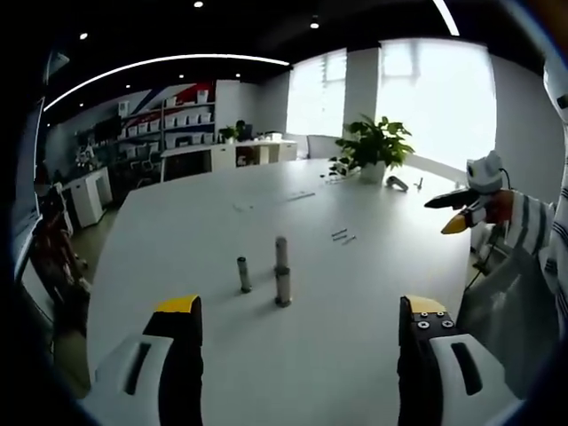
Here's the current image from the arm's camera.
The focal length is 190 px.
Please tell me the depth of point x=420, y=94 as seen from the camera. Measure in centimetres. Don't use digits.
=> one hundred sixty-nine centimetres
Does point x=210, y=211 sit beyond the 28 centimetres mark from the camera?
=> yes
between point x=222, y=143 and point x=295, y=98 which is further from camera
=> point x=295, y=98
What's the distance to point x=330, y=165 from the camera position in centimetres? Don't use digits.
=> one hundred twenty-six centimetres
